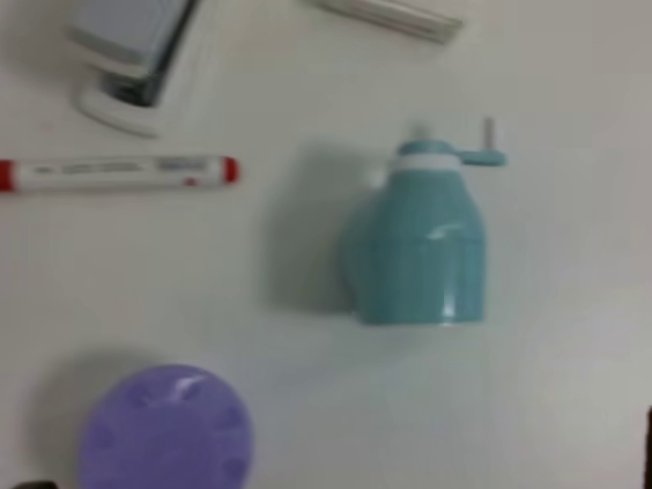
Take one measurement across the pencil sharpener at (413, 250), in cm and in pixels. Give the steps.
True span ≈ 9.4 cm
Edge pixels: (403, 324), (430, 138)
Span in the image = √((430 − 403)² + (324 − 138)²) = 188 px
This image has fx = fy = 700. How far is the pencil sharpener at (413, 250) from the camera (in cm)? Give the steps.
Depth = focal length × true span / span in the image = 700 × 9.4 / 188 = 35.0 cm
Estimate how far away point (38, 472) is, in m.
0.36
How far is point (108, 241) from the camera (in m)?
0.37
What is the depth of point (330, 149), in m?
0.40
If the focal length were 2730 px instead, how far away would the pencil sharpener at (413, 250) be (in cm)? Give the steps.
Depth = focal length × true span / span in the image = 2730 × 9.4 / 188 = 136.5 cm
